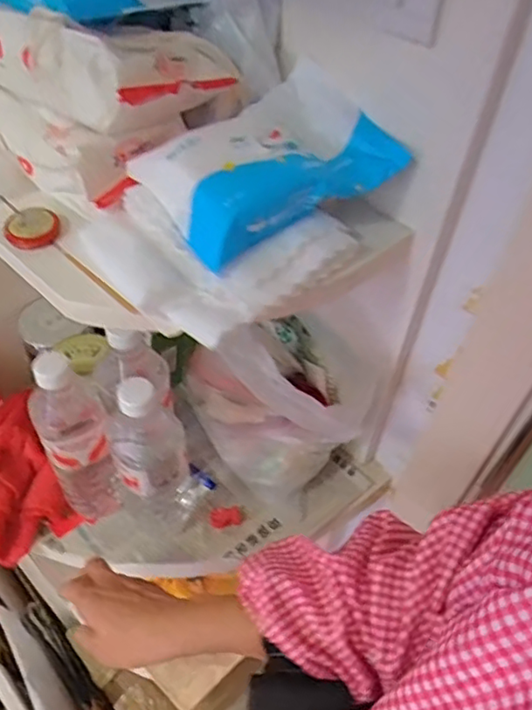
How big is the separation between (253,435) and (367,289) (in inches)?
7.84

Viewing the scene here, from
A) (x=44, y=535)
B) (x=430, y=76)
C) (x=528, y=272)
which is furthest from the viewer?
(x=44, y=535)

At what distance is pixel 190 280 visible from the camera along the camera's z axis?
0.398 m

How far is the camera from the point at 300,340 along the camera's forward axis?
2.030 ft

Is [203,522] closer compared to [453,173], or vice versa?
[453,173]

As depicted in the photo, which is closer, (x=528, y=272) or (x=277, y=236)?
(x=277, y=236)

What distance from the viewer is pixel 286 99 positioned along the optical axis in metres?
0.450

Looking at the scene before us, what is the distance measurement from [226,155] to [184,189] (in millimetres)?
36

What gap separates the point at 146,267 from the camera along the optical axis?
403 millimetres

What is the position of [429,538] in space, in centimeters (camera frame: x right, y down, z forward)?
(10.6, 11.9, 39.0)

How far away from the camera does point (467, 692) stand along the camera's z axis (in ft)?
0.795

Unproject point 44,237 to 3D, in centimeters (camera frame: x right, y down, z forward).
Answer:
(-15.8, -8.3, 43.0)

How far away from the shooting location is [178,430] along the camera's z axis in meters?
0.530

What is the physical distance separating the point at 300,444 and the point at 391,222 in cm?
25.3

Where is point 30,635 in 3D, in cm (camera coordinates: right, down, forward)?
(-43.0, 51.2, 105.6)

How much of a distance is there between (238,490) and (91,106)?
1.398ft

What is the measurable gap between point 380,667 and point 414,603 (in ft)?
0.156

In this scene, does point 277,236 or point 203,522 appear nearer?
point 277,236

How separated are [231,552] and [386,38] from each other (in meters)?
0.481

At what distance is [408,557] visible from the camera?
1.336ft

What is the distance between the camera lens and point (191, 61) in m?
0.425

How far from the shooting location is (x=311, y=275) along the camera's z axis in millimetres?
411

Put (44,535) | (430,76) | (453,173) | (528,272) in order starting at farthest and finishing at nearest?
(44,535) → (528,272) → (453,173) → (430,76)
